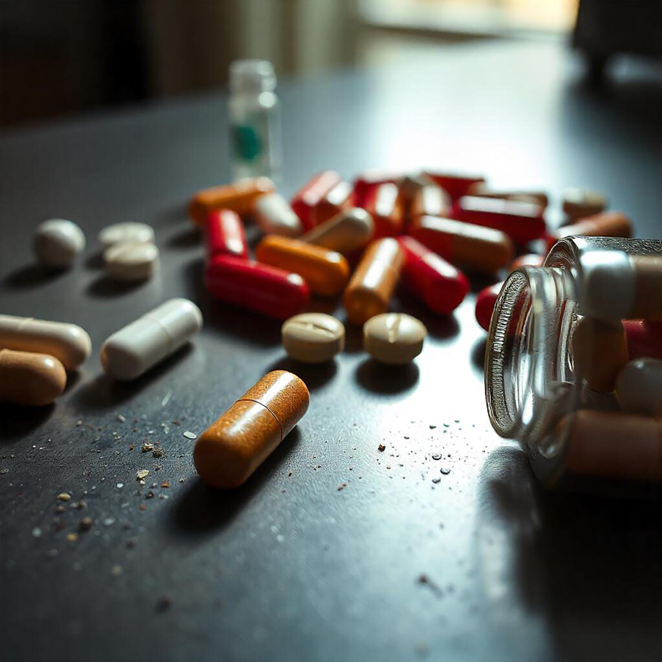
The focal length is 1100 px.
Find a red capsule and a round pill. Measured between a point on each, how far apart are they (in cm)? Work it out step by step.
Red capsule: pixel (256, 286), depth: about 20.9 cm
Round pill: pixel (313, 337), depth: about 19.1 cm
Offset across the image: about 1.5 cm
Depth offset = 20.9 - 19.1 = 1.8 cm
Straight-line distance = sqrt(offset across the image^2 + depth offset^2) = sqrt(1.5^2 + 1.8^2) = 2.3 cm
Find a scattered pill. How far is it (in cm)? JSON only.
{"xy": [250, 430], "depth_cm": 16.3}
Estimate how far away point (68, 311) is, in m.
0.212
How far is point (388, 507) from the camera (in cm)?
16.1
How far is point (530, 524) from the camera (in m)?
0.157
